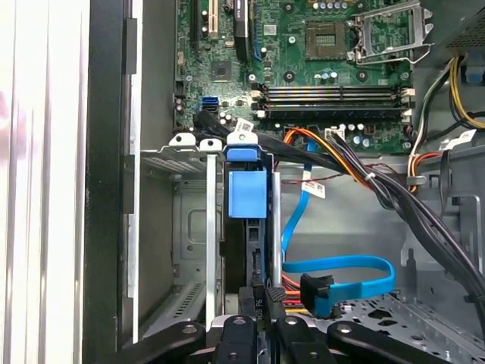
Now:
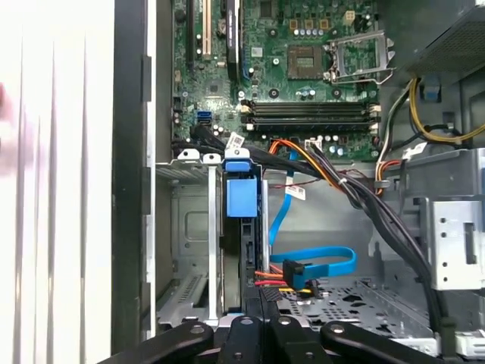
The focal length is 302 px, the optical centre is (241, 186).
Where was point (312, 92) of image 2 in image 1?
[334, 75]
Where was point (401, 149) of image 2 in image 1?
[437, 141]
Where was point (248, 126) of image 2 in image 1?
[259, 113]
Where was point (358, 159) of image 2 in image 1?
[387, 152]
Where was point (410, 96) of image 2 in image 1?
[450, 77]
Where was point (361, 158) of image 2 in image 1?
[391, 150]
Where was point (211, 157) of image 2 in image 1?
[210, 143]
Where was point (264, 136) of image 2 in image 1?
[277, 125]
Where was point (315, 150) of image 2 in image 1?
[337, 140]
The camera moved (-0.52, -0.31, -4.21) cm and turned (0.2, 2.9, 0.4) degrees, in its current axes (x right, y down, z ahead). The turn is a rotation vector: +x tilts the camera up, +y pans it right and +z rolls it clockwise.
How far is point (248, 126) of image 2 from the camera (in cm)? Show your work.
In image 1: (259, 113)
Lens distortion: small
With the camera's turn undone = (259, 113) rotated by (-0.2, -2.9, -0.4) degrees = (243, 114)
Disparity in y = 114 - 126 = -12 px
Pixels from centre = 114 - 186 = -72 px
Depth = (focal length × move down - pixels from centre × move ahead) / disparity = (302 × (-0.31) - (-72) × (-4.21)) / (-12) = (-93.62 - 303.12) / (-12) = -396.74 / (-12) = 33.1 cm
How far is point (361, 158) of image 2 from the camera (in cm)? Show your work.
In image 1: (391, 150)
Lens distortion: small
With the camera's turn undone = (391, 150) rotated by (-0.2, -2.9, -0.4) degrees = (372, 151)
Disparity in x = 372 - 361 = 11 px
Pixels from centre = 372 - 241 = 131 px
Depth = (focal length × move right - pixels from centre × move ahead) / disparity = (302 × (-0.52) - 131 × (-4.21)) / 11 = (-157.04 - (-551.51)) / 11 = 394.47 / 11 = 35.9 cm
